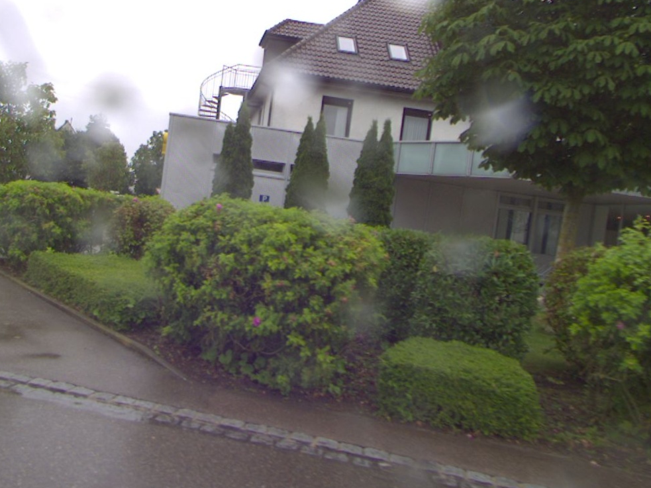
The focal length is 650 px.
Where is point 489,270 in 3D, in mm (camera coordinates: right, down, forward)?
(1681, 266, 7284)

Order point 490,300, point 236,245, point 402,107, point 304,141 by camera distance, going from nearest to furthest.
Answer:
point 236,245 < point 490,300 < point 304,141 < point 402,107

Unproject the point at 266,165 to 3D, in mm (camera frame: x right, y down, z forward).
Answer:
(-1986, -2500, 21620)

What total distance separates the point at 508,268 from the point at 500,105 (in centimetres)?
397

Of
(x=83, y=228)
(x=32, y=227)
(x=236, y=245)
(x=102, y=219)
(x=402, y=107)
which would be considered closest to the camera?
(x=236, y=245)

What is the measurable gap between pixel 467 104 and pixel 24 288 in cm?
730

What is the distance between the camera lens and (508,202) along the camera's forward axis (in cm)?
2215

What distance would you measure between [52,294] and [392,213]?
10930 millimetres

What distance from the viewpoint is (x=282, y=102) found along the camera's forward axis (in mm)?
24993

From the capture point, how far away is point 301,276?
5.87 m

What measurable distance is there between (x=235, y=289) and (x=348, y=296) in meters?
1.08

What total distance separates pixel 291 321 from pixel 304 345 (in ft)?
0.75

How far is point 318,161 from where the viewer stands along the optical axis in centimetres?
1762

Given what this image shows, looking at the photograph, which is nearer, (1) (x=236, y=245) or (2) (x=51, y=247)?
(1) (x=236, y=245)

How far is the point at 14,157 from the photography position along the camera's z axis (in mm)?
15676

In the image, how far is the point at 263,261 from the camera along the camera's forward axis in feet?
19.7

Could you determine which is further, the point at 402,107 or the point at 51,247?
the point at 402,107

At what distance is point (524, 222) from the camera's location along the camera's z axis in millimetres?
22344

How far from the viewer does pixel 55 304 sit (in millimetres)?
8163

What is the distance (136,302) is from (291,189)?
10.7m

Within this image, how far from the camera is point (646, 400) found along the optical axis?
6.47 meters

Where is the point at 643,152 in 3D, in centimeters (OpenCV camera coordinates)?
(428, -122, 980)

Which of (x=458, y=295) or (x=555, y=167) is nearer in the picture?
(x=458, y=295)
